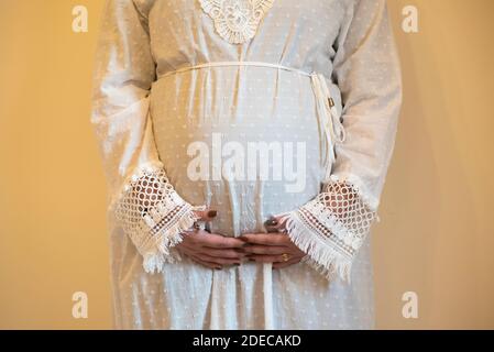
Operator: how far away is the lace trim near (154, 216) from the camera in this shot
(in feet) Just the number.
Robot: 5.0
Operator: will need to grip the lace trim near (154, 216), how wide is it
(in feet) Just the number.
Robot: 0.5
